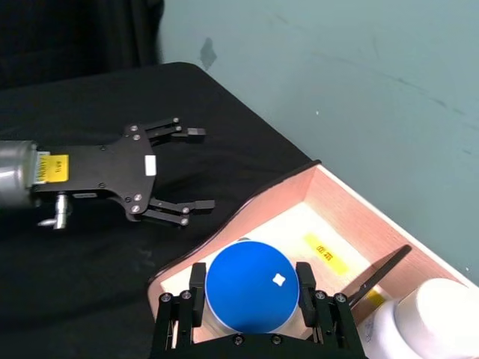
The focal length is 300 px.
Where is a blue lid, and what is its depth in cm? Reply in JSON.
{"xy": [251, 280], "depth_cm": 15.1}
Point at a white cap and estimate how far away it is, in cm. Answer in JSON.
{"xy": [438, 315], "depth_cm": 13.7}
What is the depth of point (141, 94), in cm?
61.4
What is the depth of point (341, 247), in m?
0.29
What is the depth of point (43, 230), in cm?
36.0
